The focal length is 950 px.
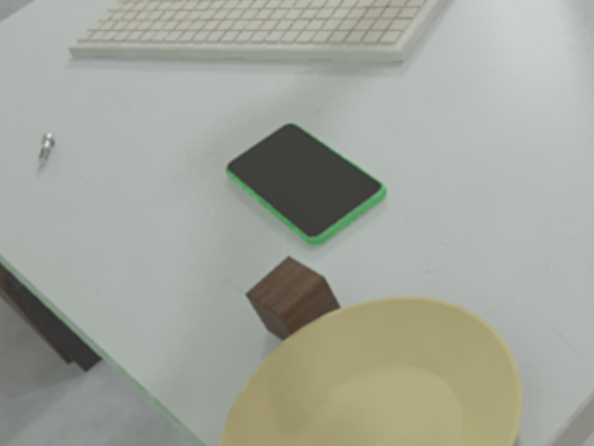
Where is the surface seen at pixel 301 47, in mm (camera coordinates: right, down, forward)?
(5, -167, 917)

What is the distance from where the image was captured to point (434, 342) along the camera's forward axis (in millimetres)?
588

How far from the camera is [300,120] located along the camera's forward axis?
2.792 feet

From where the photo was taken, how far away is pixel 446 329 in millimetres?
584

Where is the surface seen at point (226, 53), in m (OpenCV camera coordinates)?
(-0.069, -0.169, 0.975)

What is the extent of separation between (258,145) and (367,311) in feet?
0.853

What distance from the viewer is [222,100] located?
927 millimetres

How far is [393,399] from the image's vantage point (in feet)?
1.894

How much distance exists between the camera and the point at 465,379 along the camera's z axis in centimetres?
56.1

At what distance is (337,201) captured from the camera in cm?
73.3

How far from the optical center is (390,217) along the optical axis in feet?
2.326

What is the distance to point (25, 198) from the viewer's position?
92.5 cm

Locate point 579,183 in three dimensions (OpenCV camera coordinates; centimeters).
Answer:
(19.9, -2.8, 65.8)
